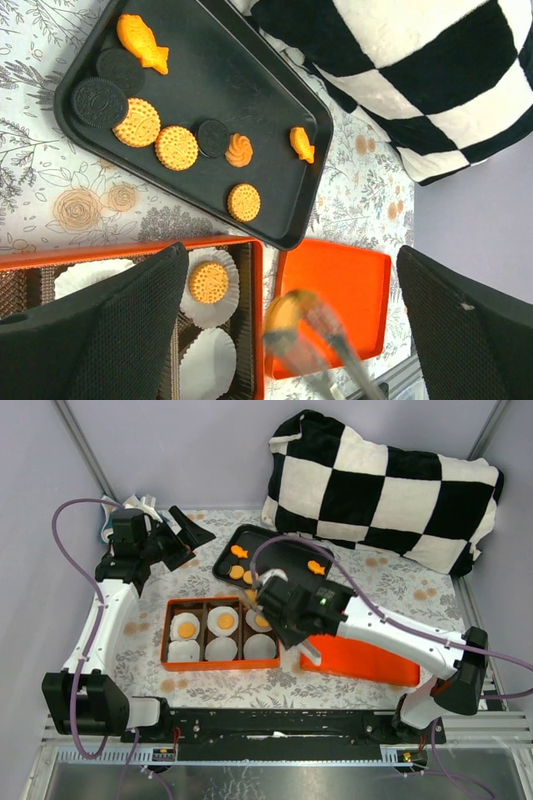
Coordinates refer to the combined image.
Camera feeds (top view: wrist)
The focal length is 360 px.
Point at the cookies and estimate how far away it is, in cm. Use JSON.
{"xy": [177, 147], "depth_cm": 38.5}
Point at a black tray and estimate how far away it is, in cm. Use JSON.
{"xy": [219, 75], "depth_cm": 44.0}
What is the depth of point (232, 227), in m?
0.458
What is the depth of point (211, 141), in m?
0.419
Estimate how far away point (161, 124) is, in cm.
38.3
